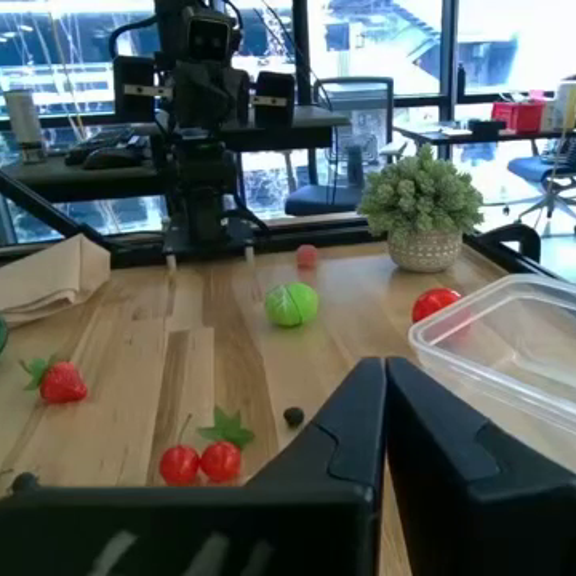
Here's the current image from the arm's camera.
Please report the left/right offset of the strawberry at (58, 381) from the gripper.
0.230 m to the left
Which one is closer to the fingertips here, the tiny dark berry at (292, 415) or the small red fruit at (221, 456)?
the small red fruit
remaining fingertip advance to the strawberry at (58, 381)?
0.262 m
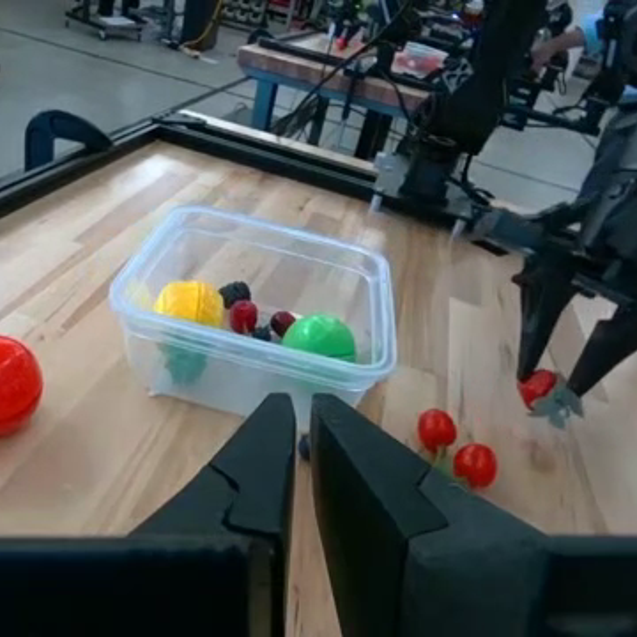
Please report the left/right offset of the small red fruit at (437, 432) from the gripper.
0.103 m to the right
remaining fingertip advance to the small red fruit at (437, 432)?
0.223 m
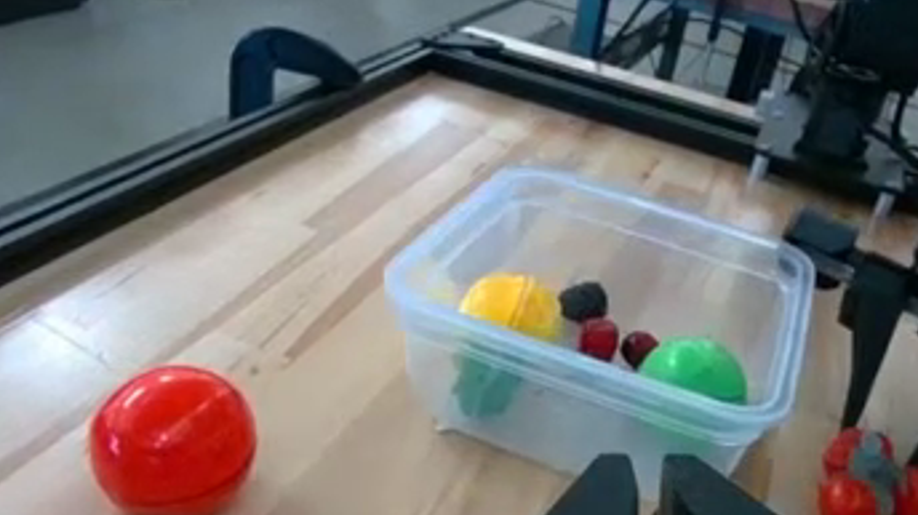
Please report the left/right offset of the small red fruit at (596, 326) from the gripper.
0.005 m to the left
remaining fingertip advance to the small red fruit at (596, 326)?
0.308 m
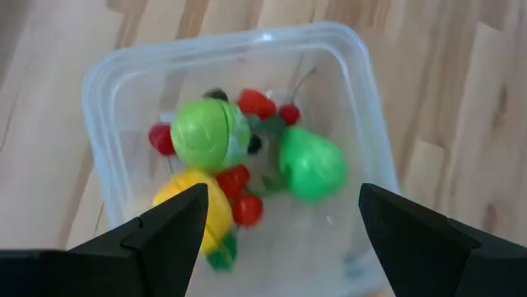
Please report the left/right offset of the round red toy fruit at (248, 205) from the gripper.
0.023 m to the left
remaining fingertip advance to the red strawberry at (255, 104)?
0.099 m
